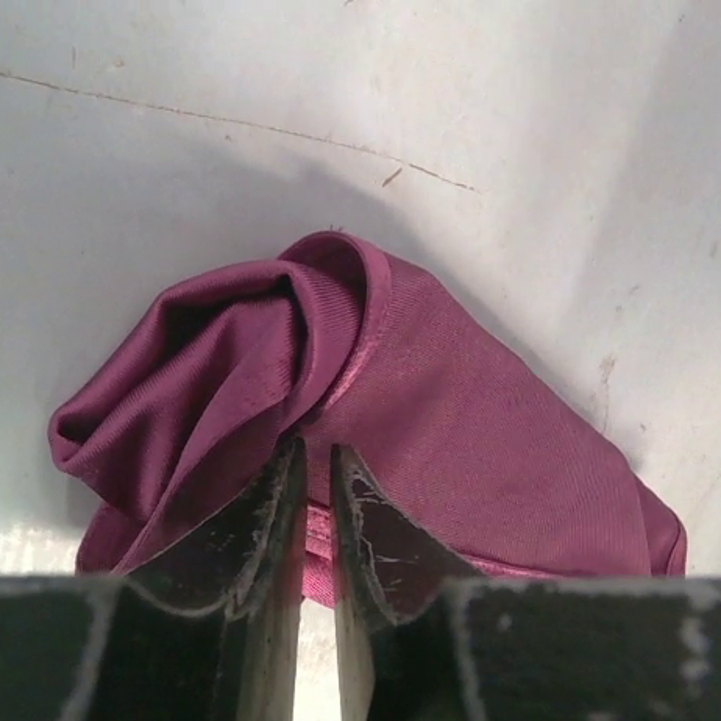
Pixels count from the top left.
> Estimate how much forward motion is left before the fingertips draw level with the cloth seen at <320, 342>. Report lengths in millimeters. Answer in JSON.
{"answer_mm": 6}
